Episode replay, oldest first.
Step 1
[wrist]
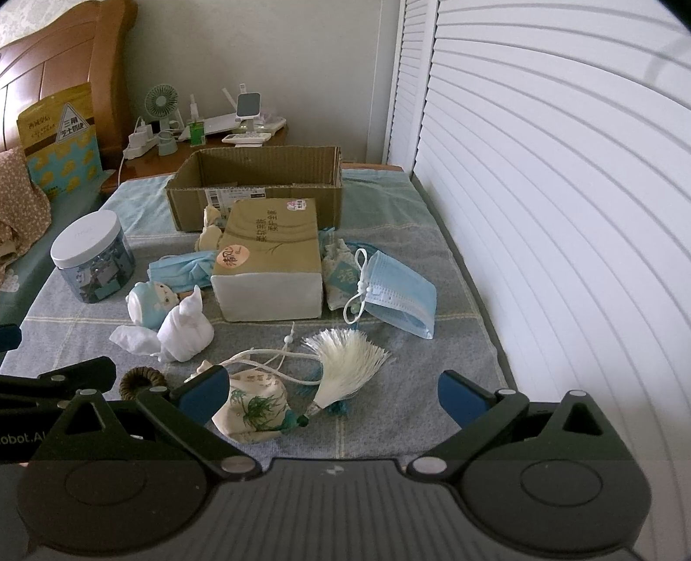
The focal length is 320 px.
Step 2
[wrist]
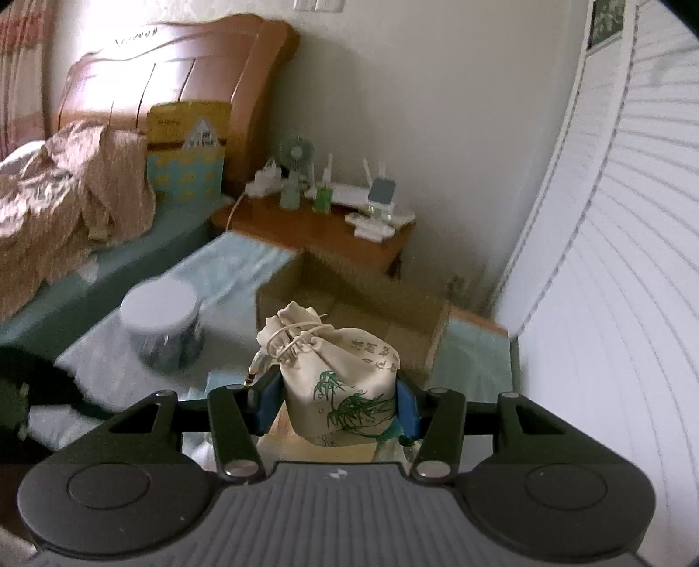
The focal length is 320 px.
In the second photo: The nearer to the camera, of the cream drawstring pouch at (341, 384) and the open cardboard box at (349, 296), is the cream drawstring pouch.
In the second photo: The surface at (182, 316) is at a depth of 33 centimetres.
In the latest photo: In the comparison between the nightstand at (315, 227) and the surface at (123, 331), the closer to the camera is the surface at (123, 331).
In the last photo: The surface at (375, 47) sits 76 centimetres from the camera.
